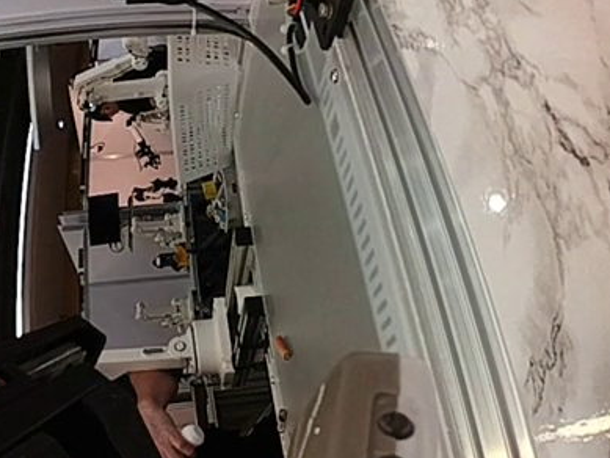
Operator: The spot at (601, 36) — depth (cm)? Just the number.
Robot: 13.9
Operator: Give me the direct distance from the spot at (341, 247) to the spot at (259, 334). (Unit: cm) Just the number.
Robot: 43.7
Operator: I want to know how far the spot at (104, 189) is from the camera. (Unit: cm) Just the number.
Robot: 357.4
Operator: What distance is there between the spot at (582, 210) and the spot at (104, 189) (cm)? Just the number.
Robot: 373.4
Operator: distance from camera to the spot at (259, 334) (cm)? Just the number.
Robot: 79.3
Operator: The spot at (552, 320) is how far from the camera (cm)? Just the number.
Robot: 17.3
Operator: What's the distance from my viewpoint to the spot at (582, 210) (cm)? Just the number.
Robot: 15.6
